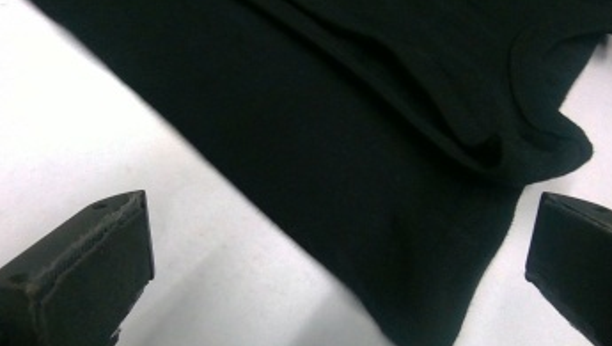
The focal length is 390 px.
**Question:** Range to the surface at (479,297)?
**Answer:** 13.7 cm.

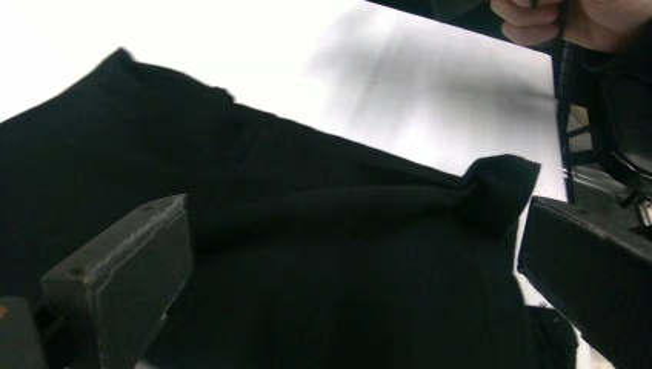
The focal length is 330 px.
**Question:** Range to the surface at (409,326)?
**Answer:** 17.2 cm.

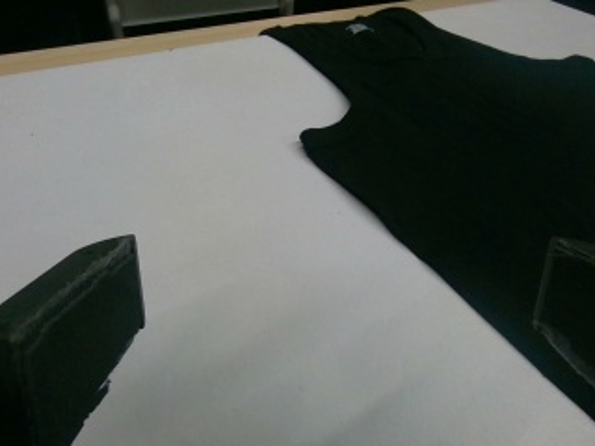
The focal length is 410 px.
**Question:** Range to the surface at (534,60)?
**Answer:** 42.0 cm.

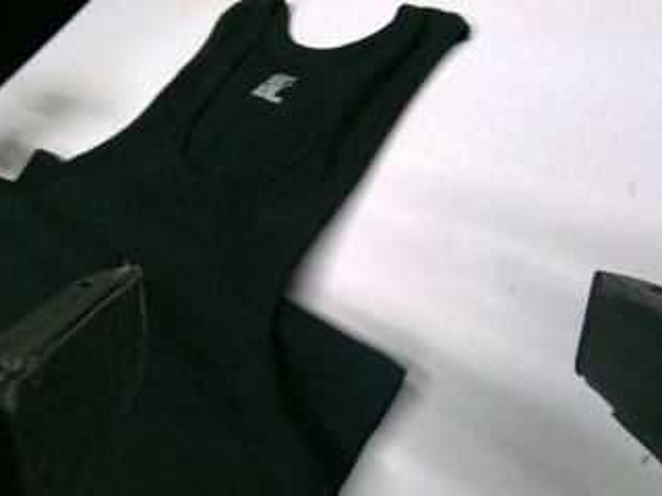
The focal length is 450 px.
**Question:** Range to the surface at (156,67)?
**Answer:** 38.0 cm.

